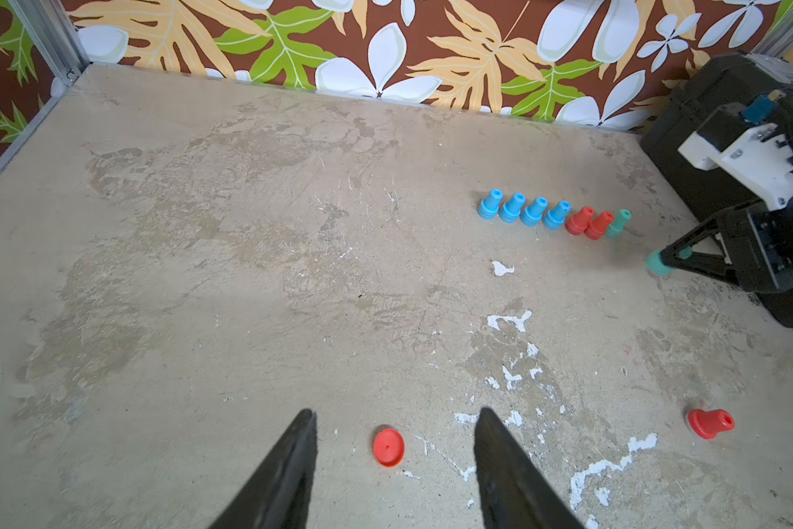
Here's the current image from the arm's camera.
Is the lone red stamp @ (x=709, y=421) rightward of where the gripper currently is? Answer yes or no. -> Yes.
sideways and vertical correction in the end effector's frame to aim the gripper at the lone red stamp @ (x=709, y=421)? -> Right by 0.316 m, down by 0.206 m.
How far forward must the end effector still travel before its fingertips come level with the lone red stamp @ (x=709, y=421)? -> 0.150 m.
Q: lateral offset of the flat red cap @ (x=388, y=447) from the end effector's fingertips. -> Left by 0.009 m.
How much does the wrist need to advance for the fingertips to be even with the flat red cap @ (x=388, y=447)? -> 0.107 m.
